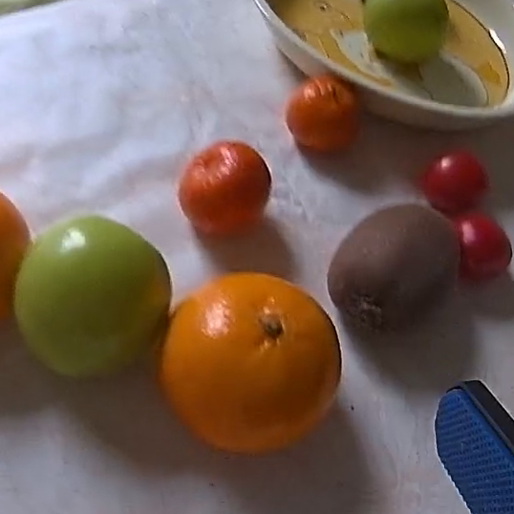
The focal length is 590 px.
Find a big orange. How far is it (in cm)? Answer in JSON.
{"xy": [249, 370], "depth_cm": 16.9}
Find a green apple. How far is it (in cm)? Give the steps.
Position in the image: (96, 288)
Opposite edges: (54, 370), (126, 226)
Size in pixels = sqrt((126 - 54)**2 + (370 - 226)**2) = 161 px
Physical size ~ 5.3 cm
Distance from the camera = focal length * physical size / size in pixels = 590 * 5.3 / 161 = 19.4 cm
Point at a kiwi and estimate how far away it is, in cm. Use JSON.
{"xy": [397, 257], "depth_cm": 21.2}
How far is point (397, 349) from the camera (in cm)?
22.7
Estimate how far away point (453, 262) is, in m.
0.219
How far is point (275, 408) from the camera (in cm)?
17.0
